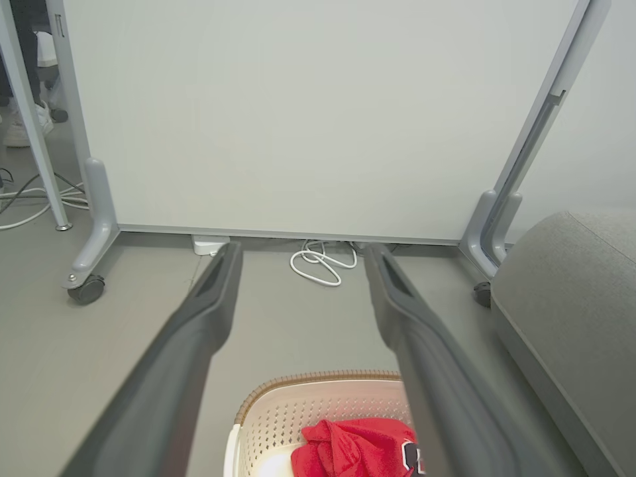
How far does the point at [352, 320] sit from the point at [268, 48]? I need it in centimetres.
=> ~58.4 cm
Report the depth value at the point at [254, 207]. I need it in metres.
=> ~0.786 m
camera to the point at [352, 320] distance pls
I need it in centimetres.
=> ~73.4 cm
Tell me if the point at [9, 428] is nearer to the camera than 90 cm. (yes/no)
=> yes
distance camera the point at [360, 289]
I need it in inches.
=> ~32.2 in
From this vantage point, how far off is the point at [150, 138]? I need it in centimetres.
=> ~66.3 cm
